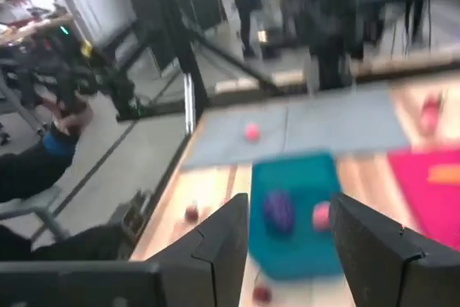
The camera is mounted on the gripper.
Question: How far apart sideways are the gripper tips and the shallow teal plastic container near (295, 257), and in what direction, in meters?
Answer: right 0.032

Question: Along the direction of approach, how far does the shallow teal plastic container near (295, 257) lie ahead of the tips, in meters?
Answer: 0.201

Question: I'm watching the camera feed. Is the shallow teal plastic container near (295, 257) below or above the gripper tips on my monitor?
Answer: below

